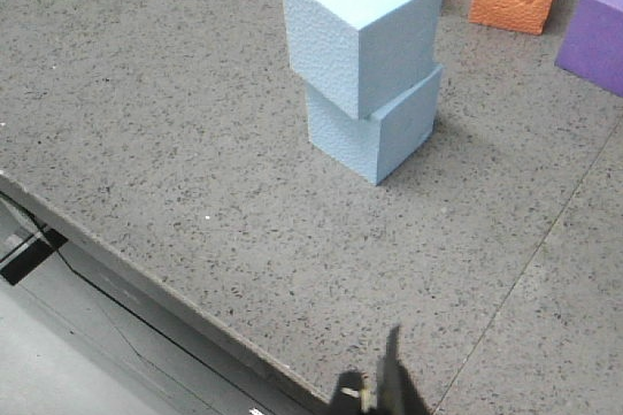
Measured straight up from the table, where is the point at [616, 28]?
4.7 cm
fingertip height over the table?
17.0 cm
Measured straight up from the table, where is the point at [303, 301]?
0.0 cm
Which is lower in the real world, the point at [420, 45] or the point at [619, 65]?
the point at [619, 65]
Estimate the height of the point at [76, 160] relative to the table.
0.0 cm
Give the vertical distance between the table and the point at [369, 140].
3.6 cm
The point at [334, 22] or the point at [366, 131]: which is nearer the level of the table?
the point at [366, 131]
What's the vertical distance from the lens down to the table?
28.5 cm
